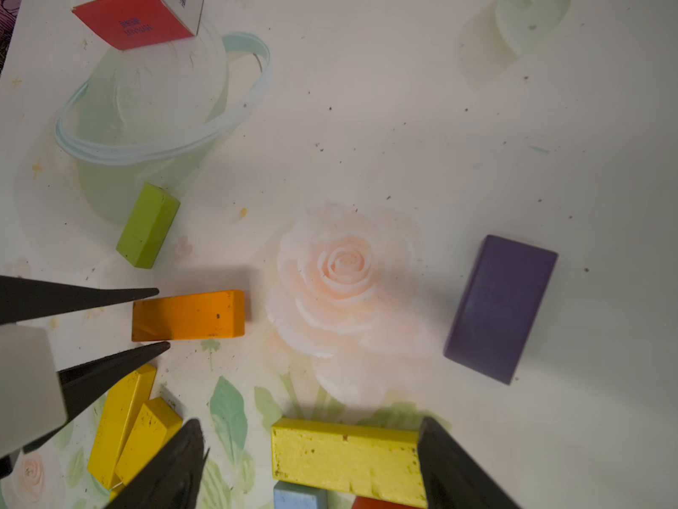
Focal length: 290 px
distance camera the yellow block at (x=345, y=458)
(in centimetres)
15.7 centimetres
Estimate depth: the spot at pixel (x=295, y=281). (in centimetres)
19.1 centimetres
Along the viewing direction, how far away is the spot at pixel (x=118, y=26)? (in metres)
0.242 metres
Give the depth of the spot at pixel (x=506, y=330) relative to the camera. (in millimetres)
144 millimetres
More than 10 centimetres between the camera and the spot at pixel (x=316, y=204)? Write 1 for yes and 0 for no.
1
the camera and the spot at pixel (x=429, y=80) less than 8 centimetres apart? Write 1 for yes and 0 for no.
0
